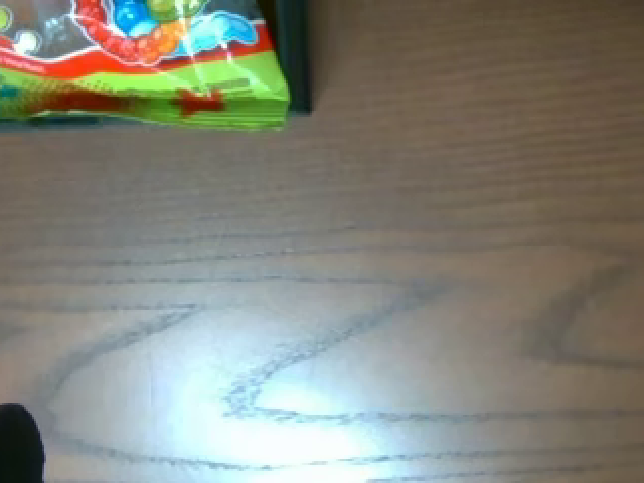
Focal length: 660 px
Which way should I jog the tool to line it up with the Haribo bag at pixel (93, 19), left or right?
left
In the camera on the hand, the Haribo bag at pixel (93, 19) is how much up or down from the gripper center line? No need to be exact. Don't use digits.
five centimetres up
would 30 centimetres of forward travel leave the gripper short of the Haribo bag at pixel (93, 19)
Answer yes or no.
no
